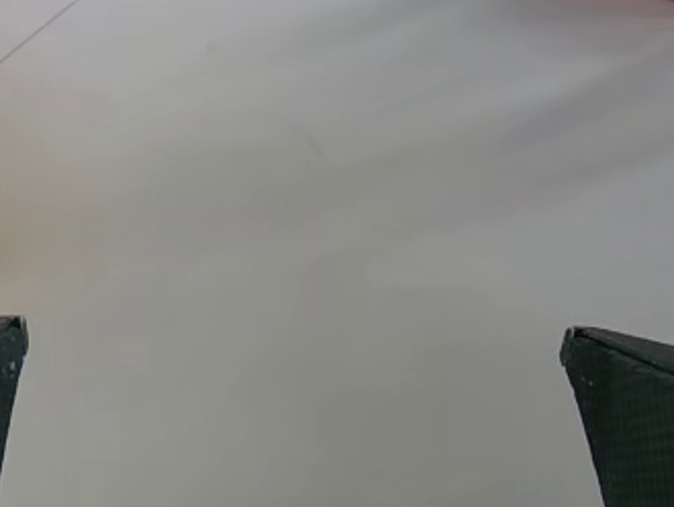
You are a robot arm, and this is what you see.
pixel <495, 133> camera depth ... 24.9 cm
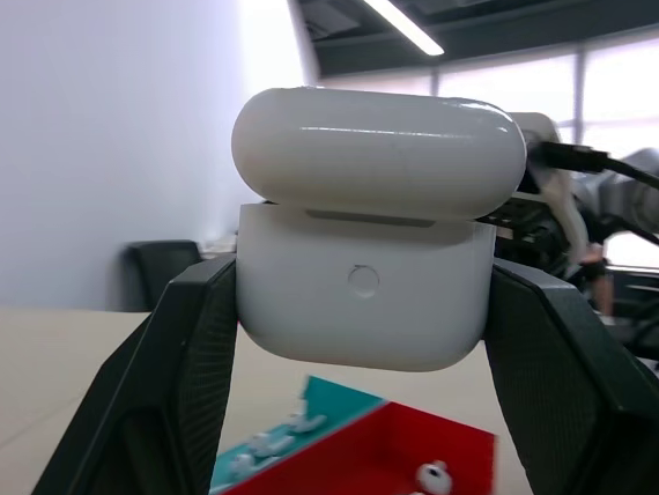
the case at <362, 292> camera depth ... 8.8 cm
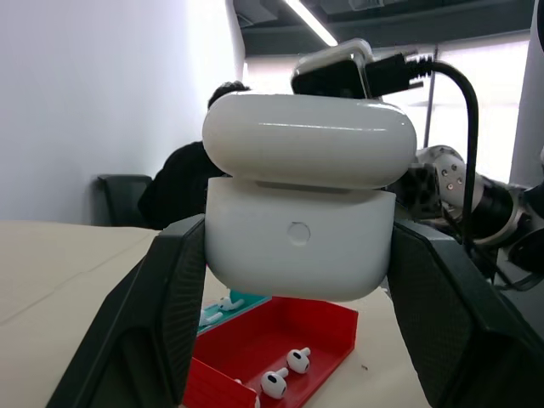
the earbuds at <285, 372> camera depth ... 25.9 cm
